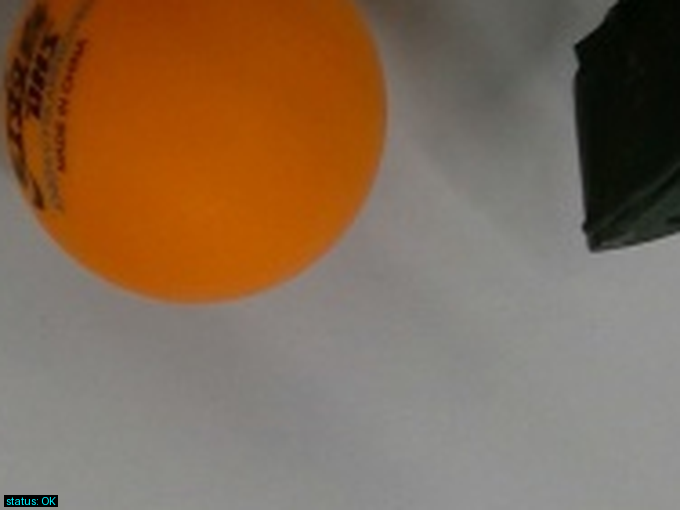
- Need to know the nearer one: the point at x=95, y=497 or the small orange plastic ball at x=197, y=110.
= small orange plastic ball at x=197, y=110
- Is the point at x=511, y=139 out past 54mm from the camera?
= yep
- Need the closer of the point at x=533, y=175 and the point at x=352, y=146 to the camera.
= point at x=352, y=146
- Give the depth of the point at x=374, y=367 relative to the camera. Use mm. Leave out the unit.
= 120
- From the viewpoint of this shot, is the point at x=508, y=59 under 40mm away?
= nope
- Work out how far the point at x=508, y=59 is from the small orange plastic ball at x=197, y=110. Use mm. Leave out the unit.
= 48
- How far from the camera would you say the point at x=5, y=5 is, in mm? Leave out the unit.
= 96
